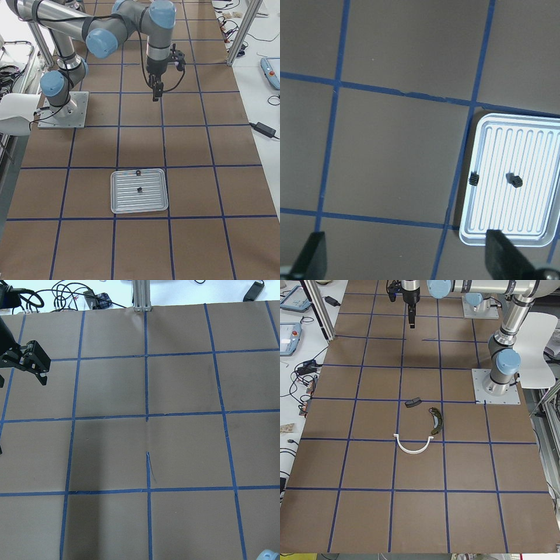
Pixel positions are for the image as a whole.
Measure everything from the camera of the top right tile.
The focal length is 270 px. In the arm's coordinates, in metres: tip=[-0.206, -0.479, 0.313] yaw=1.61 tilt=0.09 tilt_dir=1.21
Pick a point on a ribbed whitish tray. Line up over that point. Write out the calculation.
Ribbed whitish tray: pixel (536, 168)
Going straight down, the gripper lands at: (375, 146)
Gap right in the picture ≈ 0.303 m
Gap up in the picture ≈ -0.054 m
Picture right, in the arm's axes = (cos(yaw), sin(yaw)) = (cos(1.61), sin(1.61)) = (-0.039, 0.999)
Picture up, in the arm's axes = (-sin(yaw), cos(yaw)) = (-0.999, -0.039)
Move = gap right · picture right + gap up · picture up = 0.303 · (-0.039, 0.999) + (-0.054) · (-0.999, -0.039) = (0.042, 0.305) m
New position = tip + move = (-0.206, -0.479) + (0.042, 0.305) = (-0.164, -0.174) m
Length of the move = √(0.042² + 0.305²) = 0.308 m
Lined up before moving (within 0.02 m)? 0.308 ≥ 0.02, so no
